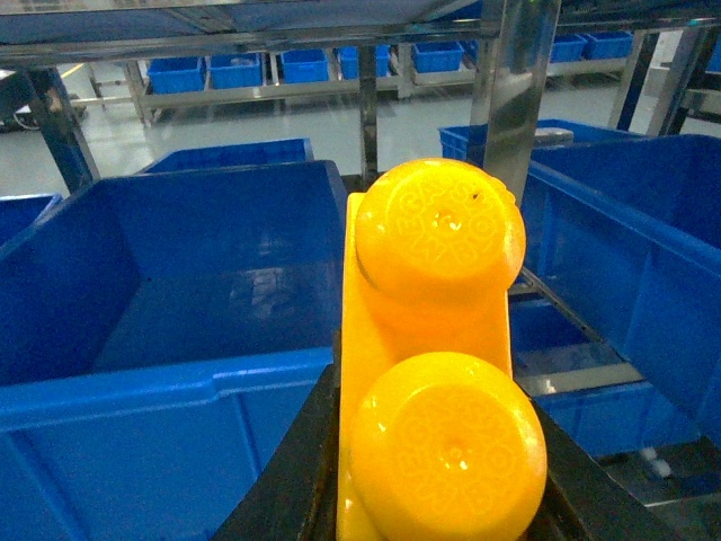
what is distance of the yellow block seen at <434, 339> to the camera 3.0 in
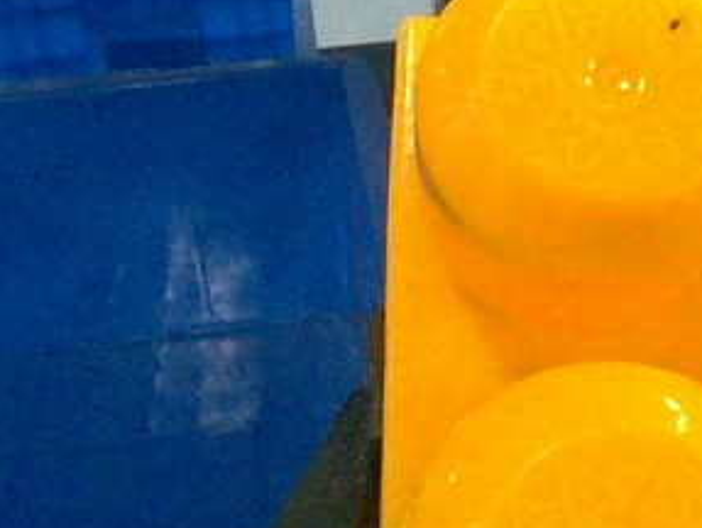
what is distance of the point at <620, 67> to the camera 2.5 in
